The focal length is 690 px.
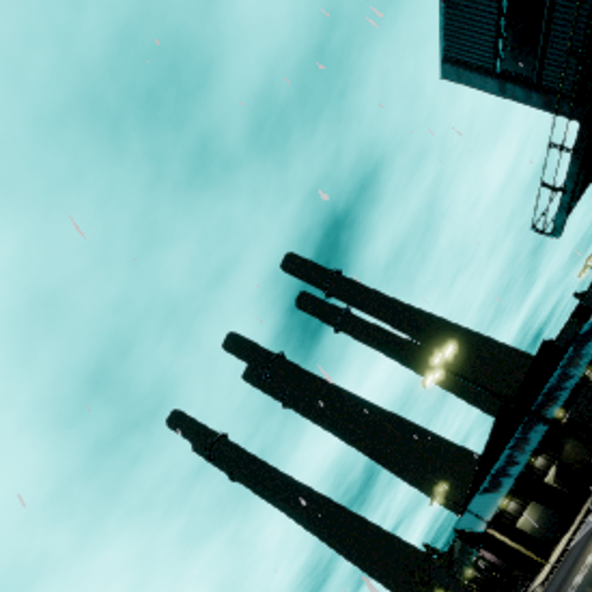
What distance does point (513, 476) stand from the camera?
58.2 m

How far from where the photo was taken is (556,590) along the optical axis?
3513 centimetres

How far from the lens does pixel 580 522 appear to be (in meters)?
47.5

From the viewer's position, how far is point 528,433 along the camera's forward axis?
205ft

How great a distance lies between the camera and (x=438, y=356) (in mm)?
33215

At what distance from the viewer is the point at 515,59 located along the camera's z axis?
30.2m

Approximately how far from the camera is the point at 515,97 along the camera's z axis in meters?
31.2

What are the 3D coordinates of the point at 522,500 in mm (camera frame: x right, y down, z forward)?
(20762, 19251, 62107)

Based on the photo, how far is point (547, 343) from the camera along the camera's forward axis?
70.2 m

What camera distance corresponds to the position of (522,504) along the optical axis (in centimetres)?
6190

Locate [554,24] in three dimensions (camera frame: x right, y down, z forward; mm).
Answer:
(9094, -9067, 27894)
